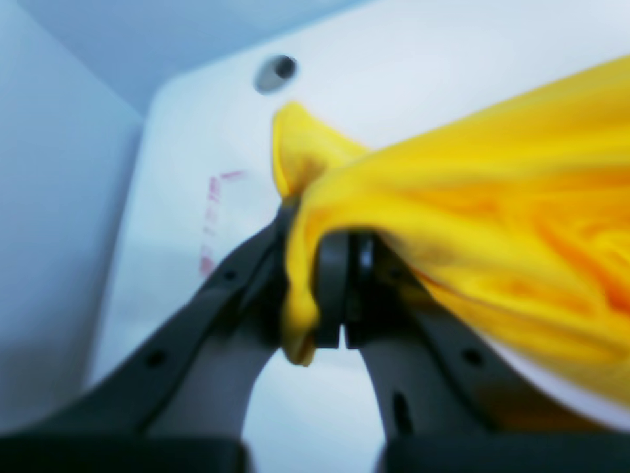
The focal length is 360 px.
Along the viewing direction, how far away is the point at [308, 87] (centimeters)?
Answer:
50.6 centimeters
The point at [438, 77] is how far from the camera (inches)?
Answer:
16.1 inches
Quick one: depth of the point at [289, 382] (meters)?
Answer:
0.333 meters
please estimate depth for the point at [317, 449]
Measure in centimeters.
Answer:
29.8 centimeters
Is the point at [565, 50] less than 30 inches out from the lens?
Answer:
yes
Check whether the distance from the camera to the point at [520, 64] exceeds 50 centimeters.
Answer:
no
